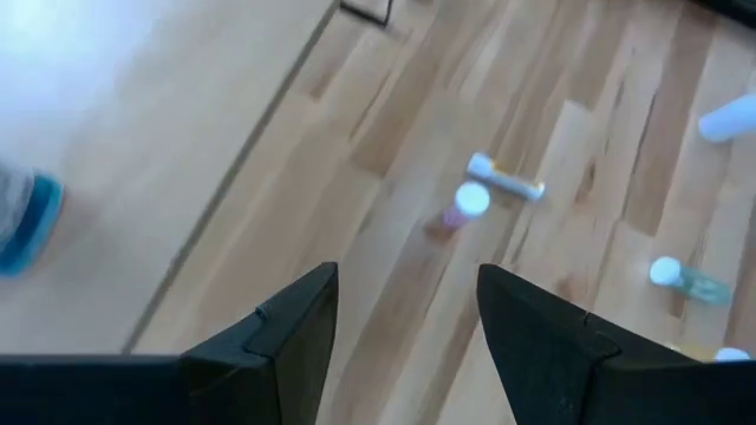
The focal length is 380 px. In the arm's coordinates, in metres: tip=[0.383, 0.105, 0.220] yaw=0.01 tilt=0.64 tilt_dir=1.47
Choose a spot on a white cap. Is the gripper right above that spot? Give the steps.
White cap: at (665, 270)
Spot straight below the gripper: (370, 313)
Error right in the picture ≈ 0.273 m
Error up in the picture ≈ 0.038 m
Picture right, in the arm's axes = (cos(yaw), sin(yaw)) = (cos(0.01), sin(0.01)) = (1.000, 0.010)
Picture up, in the arm's axes = (-sin(yaw), cos(yaw)) = (-0.010, 1.000)
Move = error right * picture right + error up * picture up = 0.273 * (1.000, 0.010) + 0.038 * (-0.010, 1.000) = (0.273, 0.041) m
Goal = tip + move = (0.383, 0.105) + (0.273, 0.041) = (0.656, 0.146) m
Distance to move = sqrt(0.273^2 + 0.041^2) = 0.276 m
Lined up (within 0.02 m)? 0.276 >= 0.02, so no
